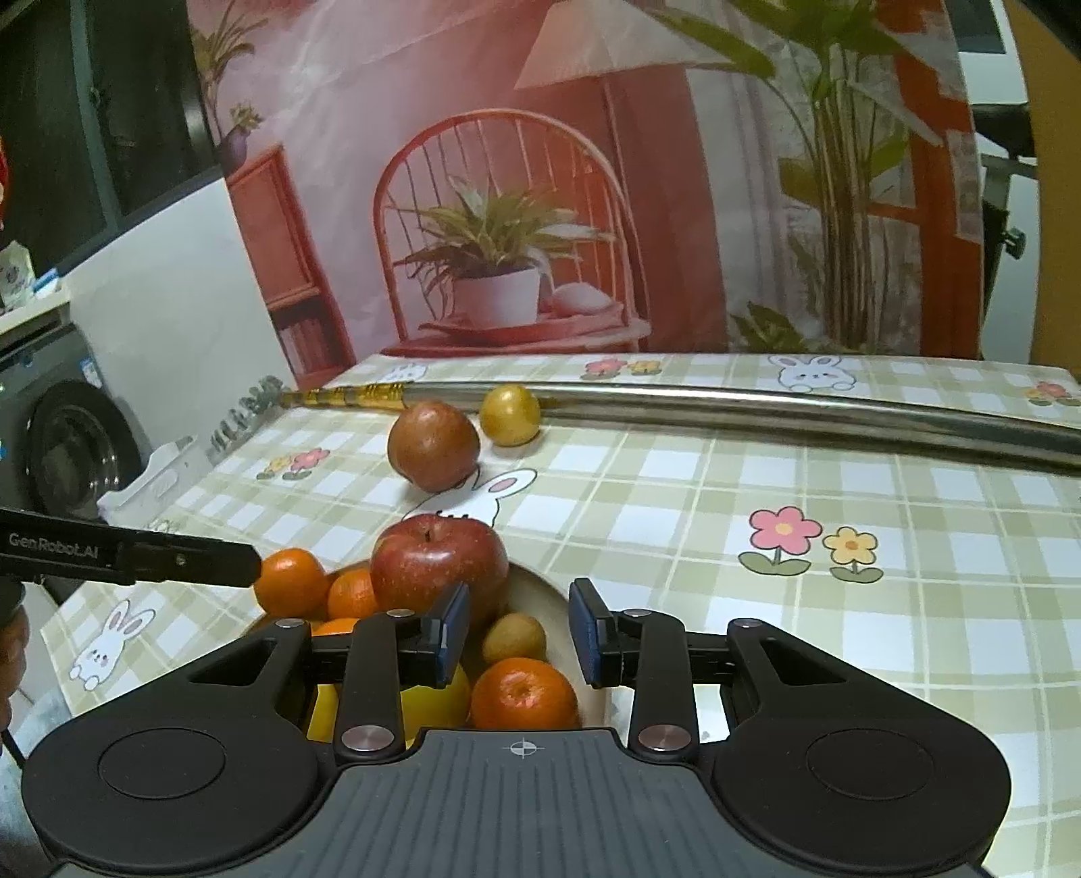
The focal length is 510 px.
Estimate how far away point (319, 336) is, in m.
0.893
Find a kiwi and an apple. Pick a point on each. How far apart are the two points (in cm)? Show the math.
Kiwi: pixel (515, 635), depth ~ 20.3 cm
Apple: pixel (425, 553), depth ~ 20.3 cm
Offset across the image ~ 5.0 cm
Depth offset = 20.3 - 20.3 = 0.0 cm
Straight-line distance = sqrt(offset across the image**2 + depth offset**2) = sqrt(5.0**2 + 0.0**2) = 5.0 cm
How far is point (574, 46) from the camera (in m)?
0.465
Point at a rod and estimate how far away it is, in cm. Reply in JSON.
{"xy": [767, 416], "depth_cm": 30.9}
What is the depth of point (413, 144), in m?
0.619
